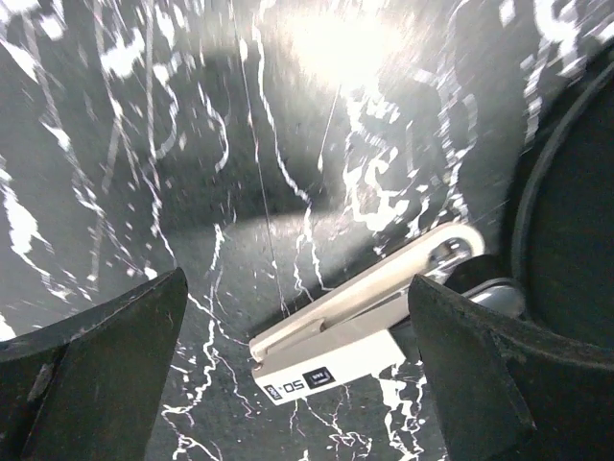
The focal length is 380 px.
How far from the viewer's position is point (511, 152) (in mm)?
207

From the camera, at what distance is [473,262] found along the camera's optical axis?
183 mm

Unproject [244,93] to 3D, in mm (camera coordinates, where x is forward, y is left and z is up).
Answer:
(180, 27, 67)

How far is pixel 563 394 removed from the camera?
0.198 ft

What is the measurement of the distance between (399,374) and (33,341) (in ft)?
0.763

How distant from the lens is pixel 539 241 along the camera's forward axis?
0.682 ft

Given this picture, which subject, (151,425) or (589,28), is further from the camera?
(589,28)

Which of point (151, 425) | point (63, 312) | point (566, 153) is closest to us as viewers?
point (151, 425)

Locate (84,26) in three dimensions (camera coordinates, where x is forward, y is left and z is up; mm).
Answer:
(163, 94, 91)

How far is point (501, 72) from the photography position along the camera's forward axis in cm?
19.0

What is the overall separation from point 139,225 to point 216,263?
46 mm

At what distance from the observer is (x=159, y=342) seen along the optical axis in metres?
0.121

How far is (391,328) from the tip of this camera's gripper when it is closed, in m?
0.063

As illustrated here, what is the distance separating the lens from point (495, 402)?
8.1 centimetres

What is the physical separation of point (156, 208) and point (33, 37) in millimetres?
90

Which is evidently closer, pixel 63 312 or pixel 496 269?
pixel 496 269

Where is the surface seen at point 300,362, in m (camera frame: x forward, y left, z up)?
(0.196, 0.000, -0.068)

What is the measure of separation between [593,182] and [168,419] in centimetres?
28.4

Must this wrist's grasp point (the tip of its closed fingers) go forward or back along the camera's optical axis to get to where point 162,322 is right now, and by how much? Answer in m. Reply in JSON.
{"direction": "back", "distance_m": 0.025}

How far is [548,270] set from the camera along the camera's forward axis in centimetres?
20.9

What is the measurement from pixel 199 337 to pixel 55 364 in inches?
6.48

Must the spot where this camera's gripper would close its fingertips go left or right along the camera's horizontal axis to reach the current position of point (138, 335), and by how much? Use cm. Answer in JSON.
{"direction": "left", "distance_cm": 4.4}

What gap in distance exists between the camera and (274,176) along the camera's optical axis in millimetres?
198

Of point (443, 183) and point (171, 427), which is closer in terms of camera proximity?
point (443, 183)

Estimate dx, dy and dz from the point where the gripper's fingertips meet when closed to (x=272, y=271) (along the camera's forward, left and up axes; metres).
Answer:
(0.069, 0.014, -0.003)

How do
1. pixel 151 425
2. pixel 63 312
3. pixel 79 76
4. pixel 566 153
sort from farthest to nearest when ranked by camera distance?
pixel 63 312
pixel 566 153
pixel 79 76
pixel 151 425

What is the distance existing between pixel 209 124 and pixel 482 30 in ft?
0.462
